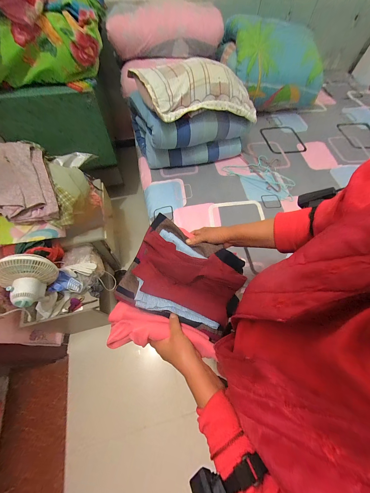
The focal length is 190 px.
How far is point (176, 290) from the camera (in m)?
0.40
